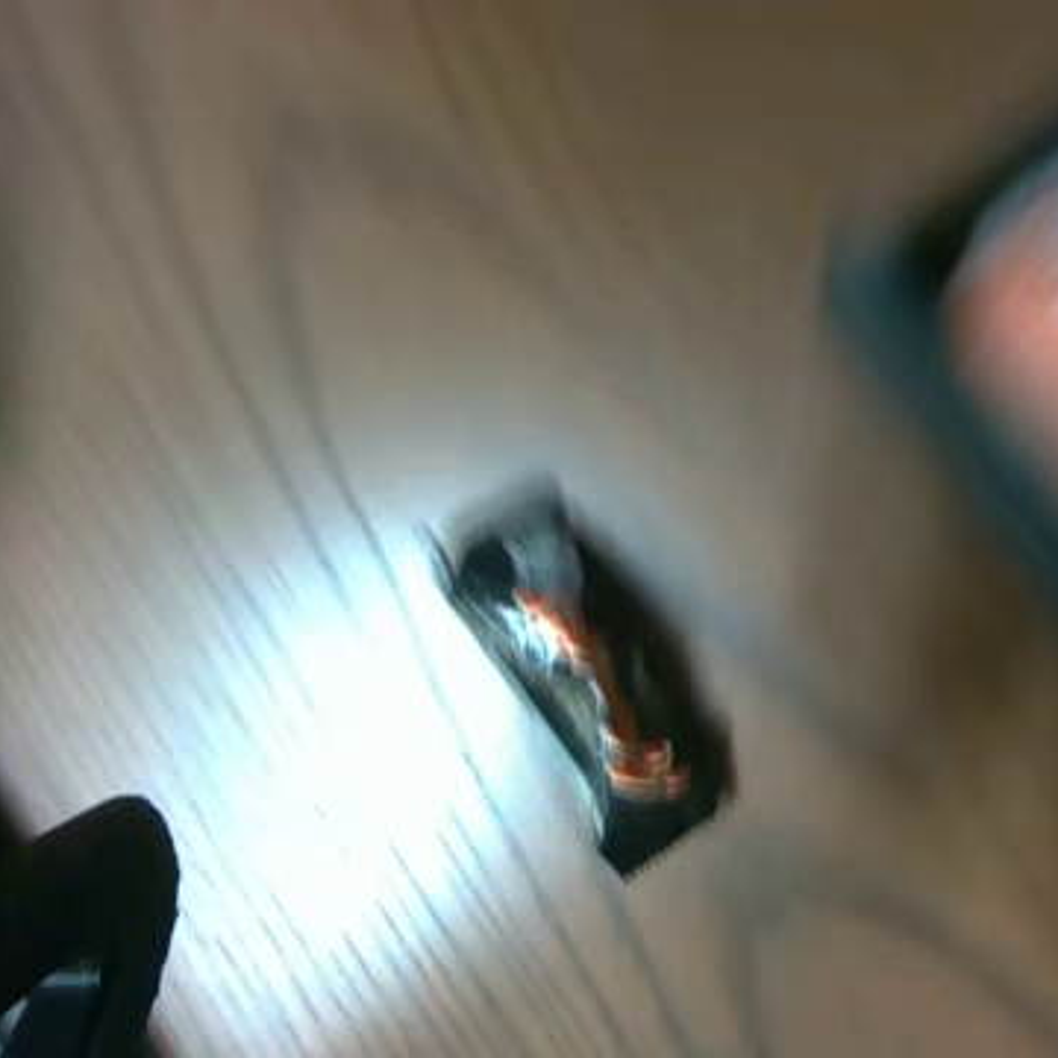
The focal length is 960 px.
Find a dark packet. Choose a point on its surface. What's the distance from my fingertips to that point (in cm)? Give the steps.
Where the fingertips would meet: pixel (632, 874), depth ≈ 9.5 cm
Dark packet: pixel (574, 636), depth ≈ 20.1 cm
Forward = object depth - fingertip depth = 20.1 - 9.5 = 10.6 cm
Right of the fingertips ≈ -1.2 cm
Down from the fingertips ≈ -1.1 cm
Distance = √(forward² + right² + down²) = √(10.6² + (-1.2)² + (-1.1)²) = 10.7 cm
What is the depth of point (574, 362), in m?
0.225
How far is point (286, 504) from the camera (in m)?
0.239
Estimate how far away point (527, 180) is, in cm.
22.6
